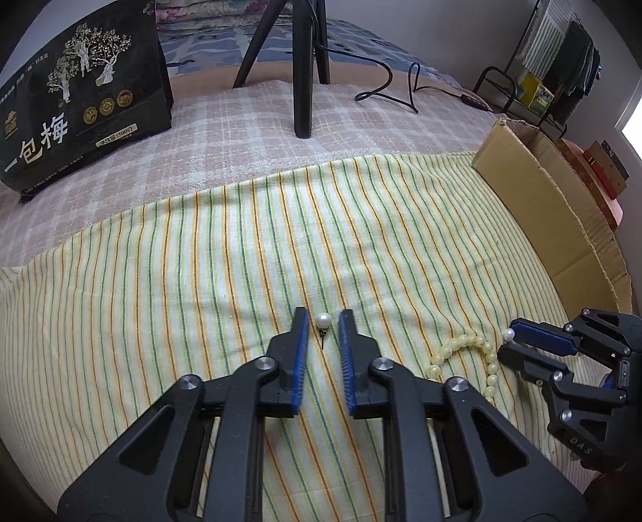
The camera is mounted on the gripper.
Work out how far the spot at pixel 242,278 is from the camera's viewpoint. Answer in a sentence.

It's 12.3 cm away.

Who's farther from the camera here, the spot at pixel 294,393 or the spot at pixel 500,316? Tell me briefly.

The spot at pixel 500,316, by depth.

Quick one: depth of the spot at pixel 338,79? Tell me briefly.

Looks like 27.6 cm.

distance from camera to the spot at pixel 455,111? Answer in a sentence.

It's roughly 30.1 cm from the lens.

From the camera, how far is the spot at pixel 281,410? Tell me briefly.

About 6.6 cm.

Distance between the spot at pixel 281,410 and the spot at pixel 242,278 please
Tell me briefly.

About 7.4 cm, straight-line.

